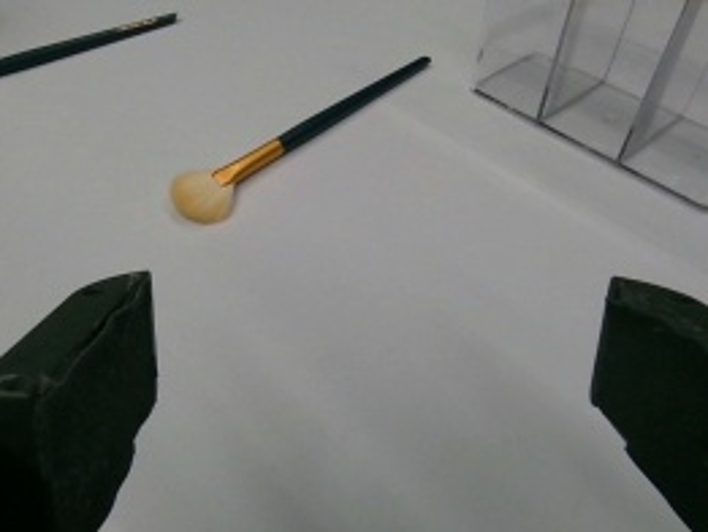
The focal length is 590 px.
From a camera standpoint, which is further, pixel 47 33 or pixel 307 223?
pixel 47 33

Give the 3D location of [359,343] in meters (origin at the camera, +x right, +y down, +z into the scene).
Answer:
(0.001, 0.026, 0.196)

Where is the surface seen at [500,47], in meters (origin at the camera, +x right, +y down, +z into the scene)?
(0.068, -0.101, 0.277)

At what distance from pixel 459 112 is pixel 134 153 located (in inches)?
6.11

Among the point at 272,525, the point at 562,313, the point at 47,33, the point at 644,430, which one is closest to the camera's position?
the point at 644,430

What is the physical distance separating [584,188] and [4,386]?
0.236m

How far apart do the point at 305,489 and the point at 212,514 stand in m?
0.026

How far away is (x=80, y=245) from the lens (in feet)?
0.739

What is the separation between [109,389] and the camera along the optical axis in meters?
0.076

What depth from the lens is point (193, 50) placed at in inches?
12.95

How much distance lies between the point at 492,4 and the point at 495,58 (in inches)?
0.97

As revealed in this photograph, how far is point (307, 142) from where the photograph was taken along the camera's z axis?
27.0 centimetres

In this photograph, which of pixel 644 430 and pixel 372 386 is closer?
pixel 644 430

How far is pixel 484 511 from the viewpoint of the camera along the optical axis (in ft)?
0.526

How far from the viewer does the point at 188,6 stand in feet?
1.210

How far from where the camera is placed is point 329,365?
0.190 metres

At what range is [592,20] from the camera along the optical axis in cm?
23.8

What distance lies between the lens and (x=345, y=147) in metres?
0.268

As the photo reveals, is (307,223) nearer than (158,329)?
No

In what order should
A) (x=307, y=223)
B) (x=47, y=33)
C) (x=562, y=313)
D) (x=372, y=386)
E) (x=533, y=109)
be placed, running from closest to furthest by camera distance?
(x=372, y=386) < (x=562, y=313) < (x=307, y=223) < (x=533, y=109) < (x=47, y=33)

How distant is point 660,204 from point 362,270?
0.127 meters

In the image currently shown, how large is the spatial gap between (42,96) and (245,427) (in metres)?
0.226

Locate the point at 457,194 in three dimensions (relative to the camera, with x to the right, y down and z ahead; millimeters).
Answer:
(42, -30, 247)
